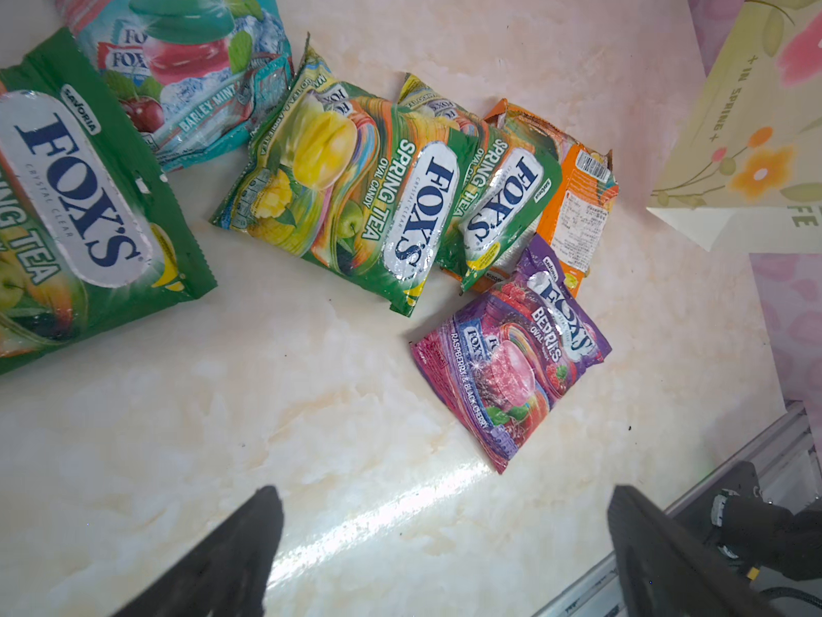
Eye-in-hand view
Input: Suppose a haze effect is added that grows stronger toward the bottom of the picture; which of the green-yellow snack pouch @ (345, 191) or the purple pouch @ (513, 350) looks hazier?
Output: the purple pouch
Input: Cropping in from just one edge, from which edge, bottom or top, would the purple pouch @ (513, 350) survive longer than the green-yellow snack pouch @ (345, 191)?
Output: top
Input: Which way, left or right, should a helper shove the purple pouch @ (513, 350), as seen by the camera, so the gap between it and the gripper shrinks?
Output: left
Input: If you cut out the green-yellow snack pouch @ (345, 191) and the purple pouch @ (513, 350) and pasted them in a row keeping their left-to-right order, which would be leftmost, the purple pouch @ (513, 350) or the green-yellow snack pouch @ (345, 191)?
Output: the green-yellow snack pouch
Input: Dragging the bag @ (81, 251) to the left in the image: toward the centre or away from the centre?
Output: away from the centre
